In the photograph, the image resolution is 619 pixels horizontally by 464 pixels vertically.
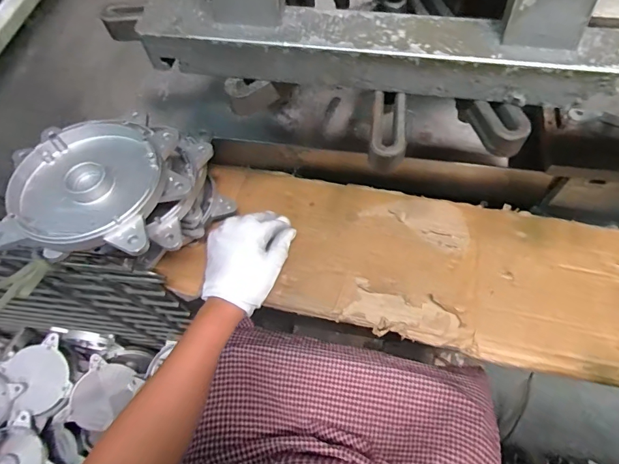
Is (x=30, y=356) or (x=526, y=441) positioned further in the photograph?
(x=526, y=441)

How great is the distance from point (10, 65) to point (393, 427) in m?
0.686

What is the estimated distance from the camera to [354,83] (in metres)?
0.352

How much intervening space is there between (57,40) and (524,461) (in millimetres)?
1198

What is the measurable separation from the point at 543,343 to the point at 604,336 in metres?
0.070

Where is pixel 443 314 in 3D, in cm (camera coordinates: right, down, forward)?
(16.2, 10.0, 48.4)

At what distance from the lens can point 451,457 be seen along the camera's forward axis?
556mm

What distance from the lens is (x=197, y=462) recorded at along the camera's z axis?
52.1 centimetres

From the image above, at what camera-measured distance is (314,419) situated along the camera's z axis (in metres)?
0.624

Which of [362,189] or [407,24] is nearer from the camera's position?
[407,24]

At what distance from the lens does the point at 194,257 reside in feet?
1.765

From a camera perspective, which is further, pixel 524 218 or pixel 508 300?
pixel 524 218

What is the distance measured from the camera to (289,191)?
0.591 meters

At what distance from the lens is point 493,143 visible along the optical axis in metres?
0.340

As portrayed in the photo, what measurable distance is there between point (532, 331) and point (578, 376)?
65 millimetres

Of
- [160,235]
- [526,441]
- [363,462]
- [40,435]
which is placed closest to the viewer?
[160,235]

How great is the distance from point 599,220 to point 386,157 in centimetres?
43.5

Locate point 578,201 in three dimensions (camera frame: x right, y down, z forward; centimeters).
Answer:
(36.2, -4.1, 53.4)

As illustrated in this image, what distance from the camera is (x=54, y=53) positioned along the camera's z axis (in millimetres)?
521

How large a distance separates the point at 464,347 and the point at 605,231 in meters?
0.261

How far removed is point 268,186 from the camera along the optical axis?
59.9 cm

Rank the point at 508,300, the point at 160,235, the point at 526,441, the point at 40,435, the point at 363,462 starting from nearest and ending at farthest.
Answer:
the point at 160,235, the point at 508,300, the point at 363,462, the point at 40,435, the point at 526,441

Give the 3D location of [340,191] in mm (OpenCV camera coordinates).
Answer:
(45, -60, 593)
